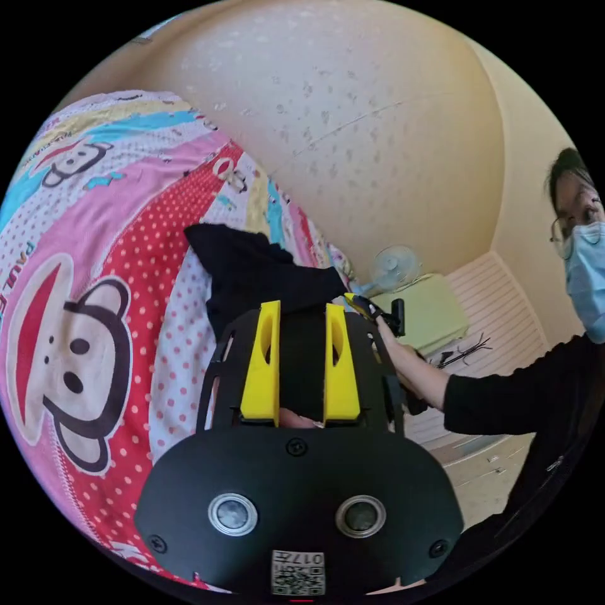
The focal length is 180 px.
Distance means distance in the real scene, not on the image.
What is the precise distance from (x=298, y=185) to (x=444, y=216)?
160.8 cm

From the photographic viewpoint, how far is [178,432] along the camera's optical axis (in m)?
0.146

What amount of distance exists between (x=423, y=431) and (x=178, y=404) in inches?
117.04

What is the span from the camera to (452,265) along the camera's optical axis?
2.170m

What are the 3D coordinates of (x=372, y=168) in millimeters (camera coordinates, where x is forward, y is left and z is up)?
(1037, -515, 1059)

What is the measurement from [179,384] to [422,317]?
2592mm

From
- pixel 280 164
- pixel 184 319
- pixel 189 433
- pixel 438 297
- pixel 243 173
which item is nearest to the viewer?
pixel 189 433

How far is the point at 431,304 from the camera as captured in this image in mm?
2099

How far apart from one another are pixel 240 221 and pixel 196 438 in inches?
21.47

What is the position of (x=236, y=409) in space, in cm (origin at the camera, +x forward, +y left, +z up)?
(6.2, 2.8, -4.0)

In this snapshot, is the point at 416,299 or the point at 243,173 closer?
the point at 243,173

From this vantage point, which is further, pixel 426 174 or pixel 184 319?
pixel 426 174

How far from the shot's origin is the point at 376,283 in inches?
59.47

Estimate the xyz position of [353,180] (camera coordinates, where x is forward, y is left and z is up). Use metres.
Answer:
(1.116, -0.374, 0.974)

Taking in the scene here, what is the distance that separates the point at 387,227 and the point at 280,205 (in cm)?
114.9

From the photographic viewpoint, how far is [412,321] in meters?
2.136

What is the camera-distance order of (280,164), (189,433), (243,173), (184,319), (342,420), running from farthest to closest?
(280,164)
(243,173)
(184,319)
(189,433)
(342,420)

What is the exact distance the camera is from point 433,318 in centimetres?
201.9

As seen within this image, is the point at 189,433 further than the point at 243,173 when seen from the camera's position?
No

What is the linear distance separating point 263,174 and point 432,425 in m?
3.348

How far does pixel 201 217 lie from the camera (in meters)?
0.334

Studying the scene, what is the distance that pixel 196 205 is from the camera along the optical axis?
33.8 centimetres
